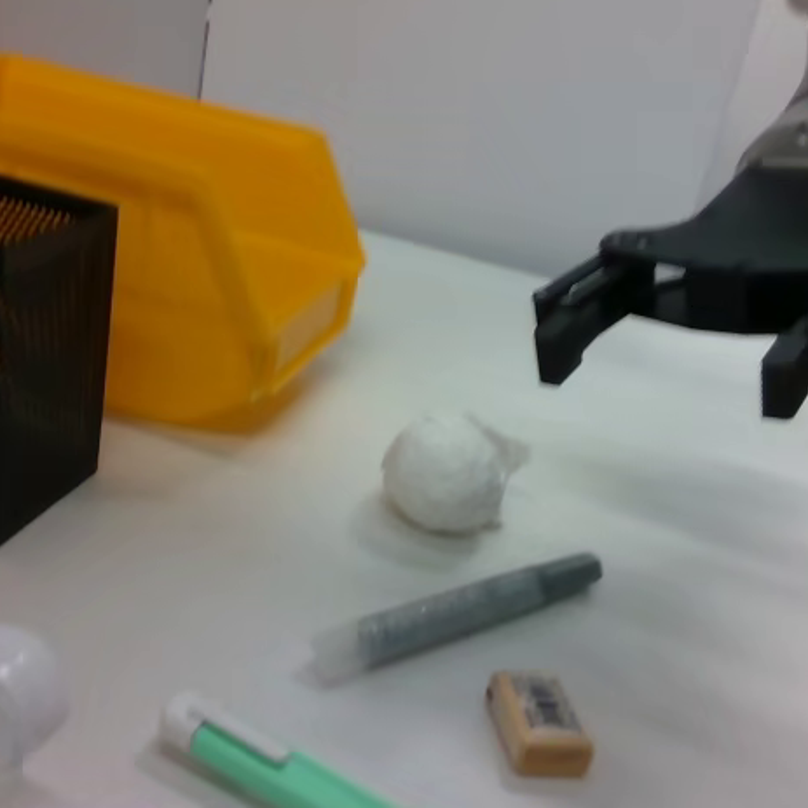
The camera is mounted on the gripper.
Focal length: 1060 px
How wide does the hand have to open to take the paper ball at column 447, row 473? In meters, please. Roughly 0.049 meters
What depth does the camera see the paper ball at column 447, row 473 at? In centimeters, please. Roughly 40.7 centimeters
